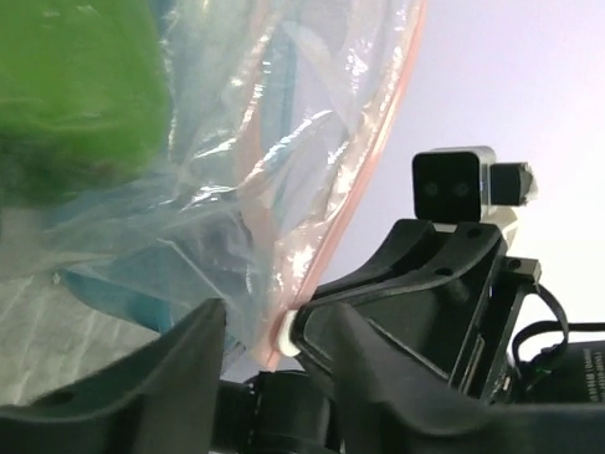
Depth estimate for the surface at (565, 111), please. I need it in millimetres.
663 mm
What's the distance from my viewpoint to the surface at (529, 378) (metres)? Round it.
0.26 m
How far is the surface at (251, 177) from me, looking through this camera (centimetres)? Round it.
14 cm
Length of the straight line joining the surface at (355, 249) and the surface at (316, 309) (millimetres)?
540 mm
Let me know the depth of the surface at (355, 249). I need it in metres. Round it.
0.70 m
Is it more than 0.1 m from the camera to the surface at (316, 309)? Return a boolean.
true
